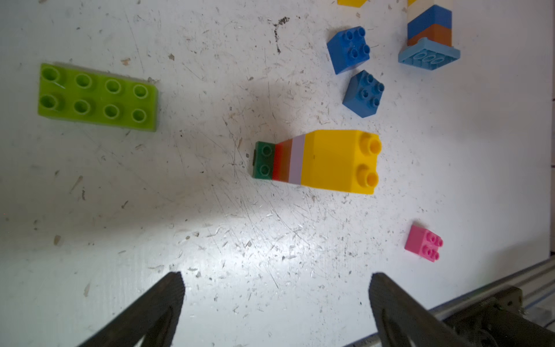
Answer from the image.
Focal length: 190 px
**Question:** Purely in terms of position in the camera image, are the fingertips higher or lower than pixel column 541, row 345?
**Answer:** higher

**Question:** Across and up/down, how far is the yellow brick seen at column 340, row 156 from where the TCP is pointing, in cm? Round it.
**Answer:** right 3 centimetres, up 5 centimetres

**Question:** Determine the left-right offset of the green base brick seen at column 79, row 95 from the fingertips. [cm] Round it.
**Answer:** left 13 centimetres

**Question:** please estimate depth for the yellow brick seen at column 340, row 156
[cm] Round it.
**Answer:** 11 centimetres

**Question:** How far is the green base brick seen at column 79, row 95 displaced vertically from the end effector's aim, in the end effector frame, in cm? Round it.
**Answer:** up 7 centimetres

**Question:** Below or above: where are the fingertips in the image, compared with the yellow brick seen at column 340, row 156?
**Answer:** below

